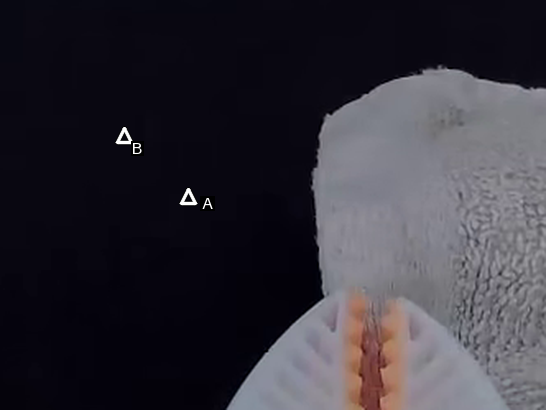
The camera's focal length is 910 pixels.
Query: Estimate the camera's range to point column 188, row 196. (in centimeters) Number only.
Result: 21
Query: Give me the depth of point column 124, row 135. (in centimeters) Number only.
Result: 22
